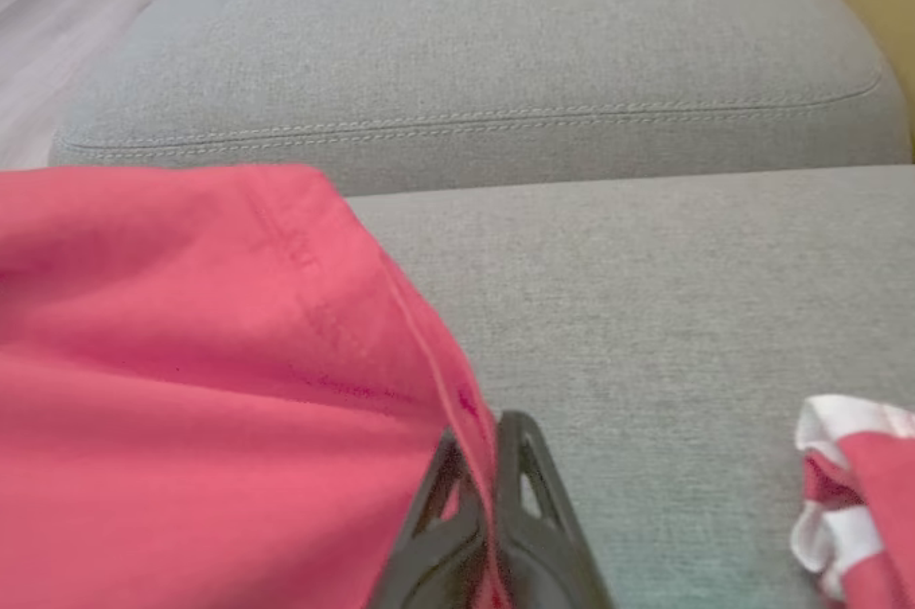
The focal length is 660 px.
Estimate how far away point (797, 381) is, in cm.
16.9
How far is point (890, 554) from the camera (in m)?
0.102
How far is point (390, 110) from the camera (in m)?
0.381
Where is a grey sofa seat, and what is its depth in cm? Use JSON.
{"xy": [502, 14], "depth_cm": 40.7}
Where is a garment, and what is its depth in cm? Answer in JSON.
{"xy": [30, 437], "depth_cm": 14.2}
